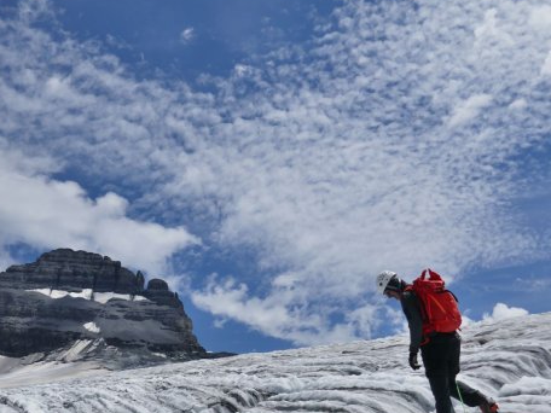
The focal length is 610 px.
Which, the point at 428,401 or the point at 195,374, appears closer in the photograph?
the point at 428,401

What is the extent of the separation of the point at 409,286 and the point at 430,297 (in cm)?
42

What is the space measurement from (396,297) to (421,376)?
8.13 m

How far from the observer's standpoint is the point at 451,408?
881cm

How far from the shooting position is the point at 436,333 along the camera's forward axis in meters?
9.20

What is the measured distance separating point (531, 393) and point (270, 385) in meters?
7.49

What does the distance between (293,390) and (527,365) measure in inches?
258

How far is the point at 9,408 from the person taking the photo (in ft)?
54.7

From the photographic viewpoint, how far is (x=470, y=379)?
15.6m

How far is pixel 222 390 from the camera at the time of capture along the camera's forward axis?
1800 centimetres

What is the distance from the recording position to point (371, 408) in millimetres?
13424

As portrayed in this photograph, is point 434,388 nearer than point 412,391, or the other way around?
point 434,388

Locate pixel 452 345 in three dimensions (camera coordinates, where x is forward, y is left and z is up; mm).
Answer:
(9244, -2650, -2108)

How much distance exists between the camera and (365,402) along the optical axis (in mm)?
13811

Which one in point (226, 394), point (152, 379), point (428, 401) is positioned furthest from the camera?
point (152, 379)

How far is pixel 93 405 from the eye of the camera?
1685 cm

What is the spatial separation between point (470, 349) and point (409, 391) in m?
8.23

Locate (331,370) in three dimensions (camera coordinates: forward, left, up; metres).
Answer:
(21.70, -2.00, -5.88)

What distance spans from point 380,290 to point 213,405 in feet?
27.3

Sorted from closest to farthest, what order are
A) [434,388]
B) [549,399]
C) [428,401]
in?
[434,388]
[549,399]
[428,401]

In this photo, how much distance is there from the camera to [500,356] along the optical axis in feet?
59.4

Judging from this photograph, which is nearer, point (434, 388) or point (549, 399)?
point (434, 388)

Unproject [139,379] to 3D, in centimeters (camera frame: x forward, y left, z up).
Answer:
(2321, 530, -678)
